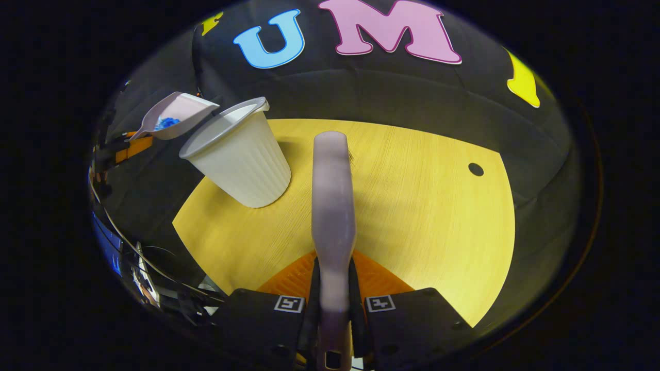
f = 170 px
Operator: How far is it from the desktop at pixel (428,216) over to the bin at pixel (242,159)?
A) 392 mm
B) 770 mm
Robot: A
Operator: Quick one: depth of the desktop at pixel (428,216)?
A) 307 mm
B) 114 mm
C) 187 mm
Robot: A
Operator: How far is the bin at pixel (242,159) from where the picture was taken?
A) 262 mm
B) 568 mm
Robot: A
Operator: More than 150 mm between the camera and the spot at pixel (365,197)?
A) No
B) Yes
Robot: B
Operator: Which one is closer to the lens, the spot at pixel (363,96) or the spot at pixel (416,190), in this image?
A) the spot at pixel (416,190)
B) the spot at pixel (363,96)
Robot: A
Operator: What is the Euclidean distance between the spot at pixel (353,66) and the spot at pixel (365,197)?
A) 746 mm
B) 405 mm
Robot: B
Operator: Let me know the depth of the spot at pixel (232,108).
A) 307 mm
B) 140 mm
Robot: A
